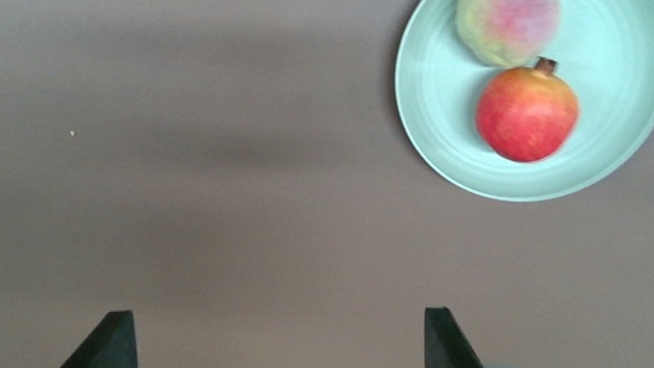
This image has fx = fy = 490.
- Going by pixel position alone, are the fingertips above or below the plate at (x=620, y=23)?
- below
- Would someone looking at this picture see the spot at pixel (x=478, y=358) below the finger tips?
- yes
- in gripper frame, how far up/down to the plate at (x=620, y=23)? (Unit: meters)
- up: 0.126 m
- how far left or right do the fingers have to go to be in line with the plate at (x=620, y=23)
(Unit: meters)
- right: 0.271 m
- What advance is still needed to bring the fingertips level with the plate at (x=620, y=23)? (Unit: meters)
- 0.257 m
